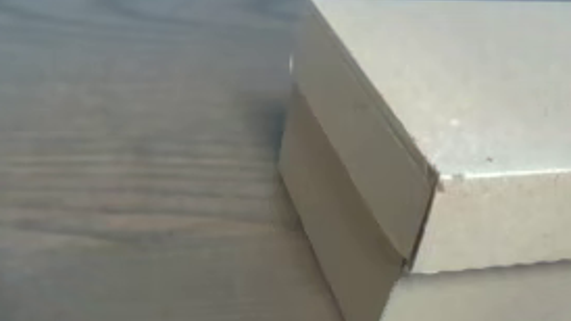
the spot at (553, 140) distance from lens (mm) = 246
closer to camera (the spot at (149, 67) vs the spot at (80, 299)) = spot at (80, 299)
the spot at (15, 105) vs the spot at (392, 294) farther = spot at (15, 105)
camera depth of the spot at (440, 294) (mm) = 269
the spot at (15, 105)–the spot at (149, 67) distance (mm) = 91
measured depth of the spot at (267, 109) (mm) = 426
